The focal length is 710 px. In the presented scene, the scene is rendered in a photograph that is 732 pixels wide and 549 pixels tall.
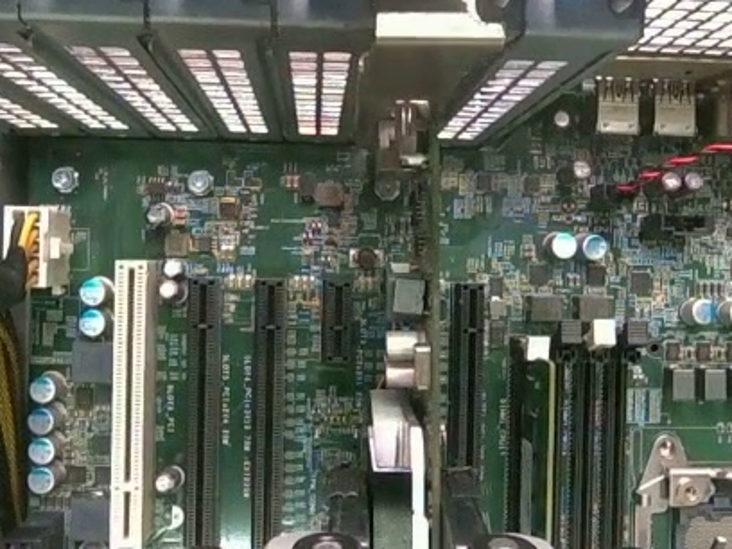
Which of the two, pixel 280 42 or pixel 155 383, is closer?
pixel 280 42

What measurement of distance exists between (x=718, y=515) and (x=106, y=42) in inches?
8.78

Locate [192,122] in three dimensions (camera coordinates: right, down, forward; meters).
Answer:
(-0.048, -0.042, 0.193)

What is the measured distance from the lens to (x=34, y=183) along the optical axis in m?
0.214

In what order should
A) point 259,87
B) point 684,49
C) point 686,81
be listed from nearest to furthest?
1. point 259,87
2. point 684,49
3. point 686,81

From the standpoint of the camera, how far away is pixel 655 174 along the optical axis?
0.648 feet

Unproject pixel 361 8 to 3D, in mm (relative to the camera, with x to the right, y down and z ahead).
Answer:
(-1, -43, 113)

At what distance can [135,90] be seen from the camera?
15.6 centimetres

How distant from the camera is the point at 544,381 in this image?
0.652 feet

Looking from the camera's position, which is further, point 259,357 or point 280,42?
point 259,357

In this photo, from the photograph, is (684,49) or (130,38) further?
(684,49)

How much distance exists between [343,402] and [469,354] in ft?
0.137

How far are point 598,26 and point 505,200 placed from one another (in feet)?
0.361

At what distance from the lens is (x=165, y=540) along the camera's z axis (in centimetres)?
21.5

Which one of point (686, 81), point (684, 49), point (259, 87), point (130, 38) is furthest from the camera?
point (686, 81)

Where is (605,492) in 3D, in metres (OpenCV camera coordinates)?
(0.075, 0.068, 0.223)

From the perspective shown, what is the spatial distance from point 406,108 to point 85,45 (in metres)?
0.071

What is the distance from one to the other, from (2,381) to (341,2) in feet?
0.494

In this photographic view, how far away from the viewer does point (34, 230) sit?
7.51 inches

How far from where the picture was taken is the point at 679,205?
0.741 ft

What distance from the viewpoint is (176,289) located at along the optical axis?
20.9cm

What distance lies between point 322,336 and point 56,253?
8.0 cm

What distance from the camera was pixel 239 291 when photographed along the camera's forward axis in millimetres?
218
